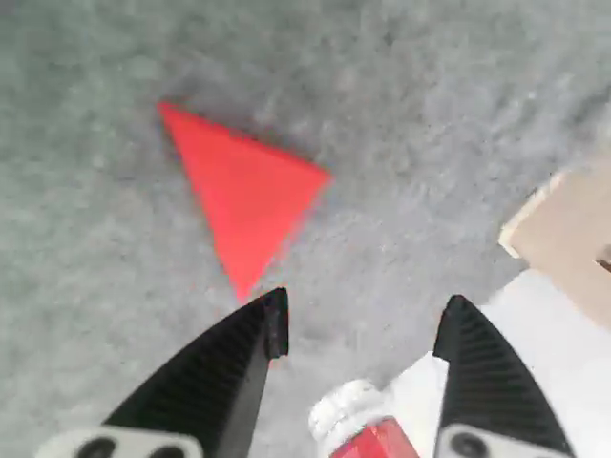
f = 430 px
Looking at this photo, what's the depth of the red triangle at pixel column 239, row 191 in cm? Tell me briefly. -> Roughly 15.0 centimeters from the viewpoint.
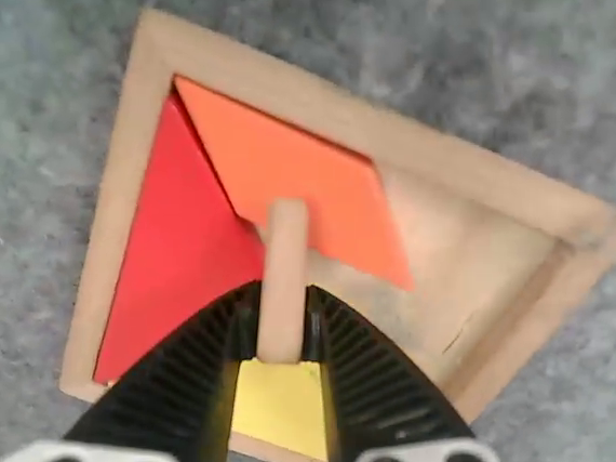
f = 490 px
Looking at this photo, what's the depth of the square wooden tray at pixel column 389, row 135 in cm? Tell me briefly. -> Roughly 10.7 centimeters from the viewpoint.
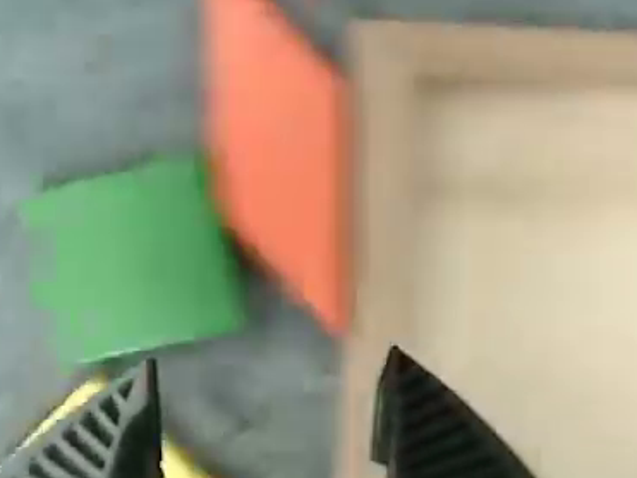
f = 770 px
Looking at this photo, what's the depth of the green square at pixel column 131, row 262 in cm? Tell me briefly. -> Roughly 15.1 centimeters from the viewpoint.
